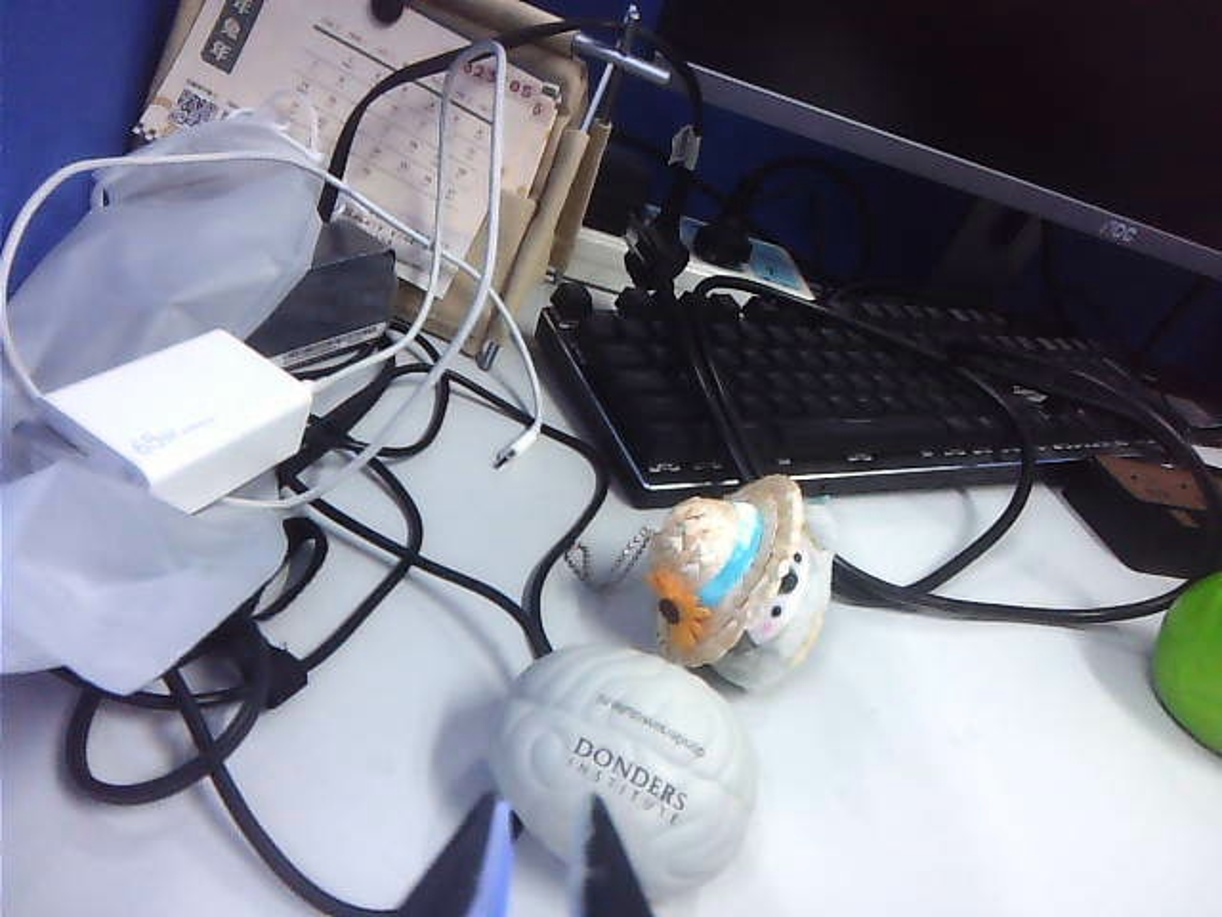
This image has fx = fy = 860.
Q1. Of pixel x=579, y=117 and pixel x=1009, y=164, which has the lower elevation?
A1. pixel x=579, y=117

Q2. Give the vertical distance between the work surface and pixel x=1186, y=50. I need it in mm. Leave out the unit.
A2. 234

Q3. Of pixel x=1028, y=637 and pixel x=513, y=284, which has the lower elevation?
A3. pixel x=1028, y=637

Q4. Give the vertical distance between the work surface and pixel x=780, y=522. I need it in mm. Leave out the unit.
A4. 64

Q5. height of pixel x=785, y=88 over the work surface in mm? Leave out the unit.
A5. 146

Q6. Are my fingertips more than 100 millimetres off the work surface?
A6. yes

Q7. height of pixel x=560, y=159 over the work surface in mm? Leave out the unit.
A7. 93

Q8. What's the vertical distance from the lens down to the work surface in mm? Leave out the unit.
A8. 217

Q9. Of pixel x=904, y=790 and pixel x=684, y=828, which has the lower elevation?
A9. pixel x=904, y=790

